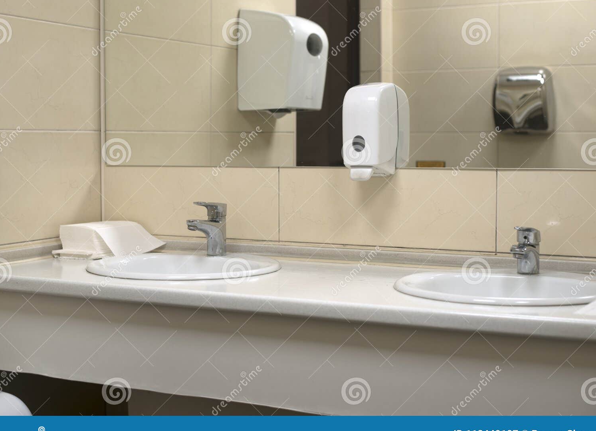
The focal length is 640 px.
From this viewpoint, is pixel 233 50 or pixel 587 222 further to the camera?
pixel 233 50

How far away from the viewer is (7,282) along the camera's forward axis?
154cm

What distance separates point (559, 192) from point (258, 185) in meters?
0.80

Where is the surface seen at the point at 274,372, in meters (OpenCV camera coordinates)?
(-0.05, 0.32, 1.31)

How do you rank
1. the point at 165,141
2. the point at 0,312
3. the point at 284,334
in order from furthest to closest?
1. the point at 165,141
2. the point at 0,312
3. the point at 284,334

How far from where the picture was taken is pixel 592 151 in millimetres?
1490

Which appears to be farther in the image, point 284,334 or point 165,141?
point 165,141

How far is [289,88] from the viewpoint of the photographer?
177cm

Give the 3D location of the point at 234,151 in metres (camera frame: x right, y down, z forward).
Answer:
(-0.18, -0.19, 1.86)

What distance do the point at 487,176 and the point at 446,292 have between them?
1.07 ft

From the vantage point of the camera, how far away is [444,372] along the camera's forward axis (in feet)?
3.91

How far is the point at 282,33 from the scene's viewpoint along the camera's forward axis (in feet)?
5.82

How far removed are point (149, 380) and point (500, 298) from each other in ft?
2.56

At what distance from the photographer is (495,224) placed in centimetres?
158

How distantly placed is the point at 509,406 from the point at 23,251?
1.32 metres

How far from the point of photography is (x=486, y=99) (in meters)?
1.57

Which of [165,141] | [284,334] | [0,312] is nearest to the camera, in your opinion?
[284,334]

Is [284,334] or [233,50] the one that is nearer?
[284,334]

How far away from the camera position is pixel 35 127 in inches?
71.0

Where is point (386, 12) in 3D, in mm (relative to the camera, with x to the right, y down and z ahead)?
(227, -523, 1650)

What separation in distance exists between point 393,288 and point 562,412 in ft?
1.32

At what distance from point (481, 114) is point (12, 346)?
50.9 inches

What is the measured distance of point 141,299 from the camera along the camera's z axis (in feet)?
4.55
